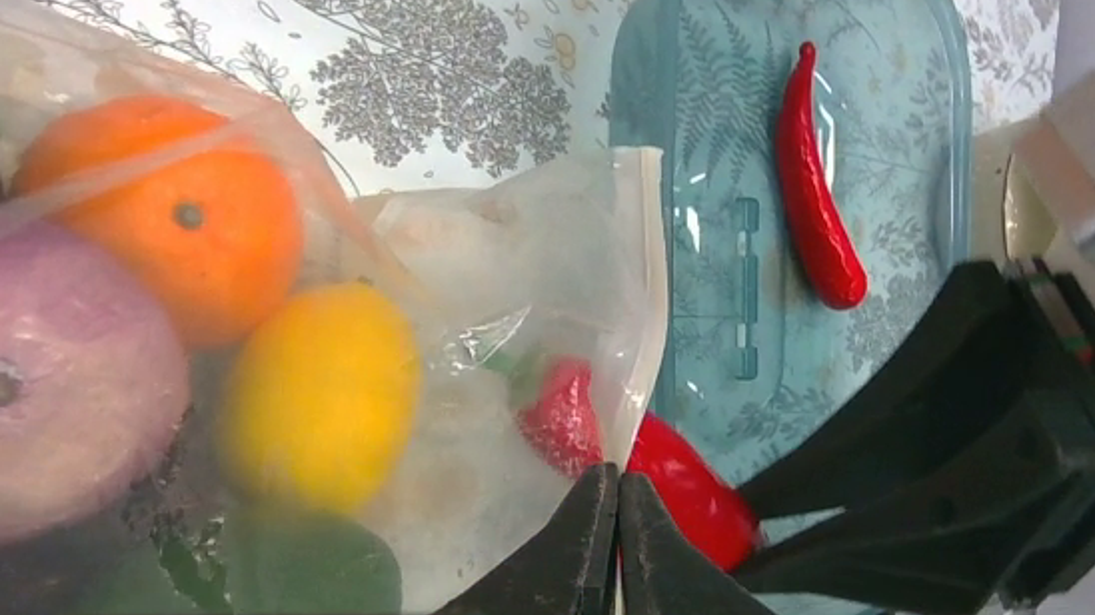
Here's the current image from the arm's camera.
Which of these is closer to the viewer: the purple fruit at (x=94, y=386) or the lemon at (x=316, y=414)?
purple fruit
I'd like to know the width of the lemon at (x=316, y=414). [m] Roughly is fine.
0.06
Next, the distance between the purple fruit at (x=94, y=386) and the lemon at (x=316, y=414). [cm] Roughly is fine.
6
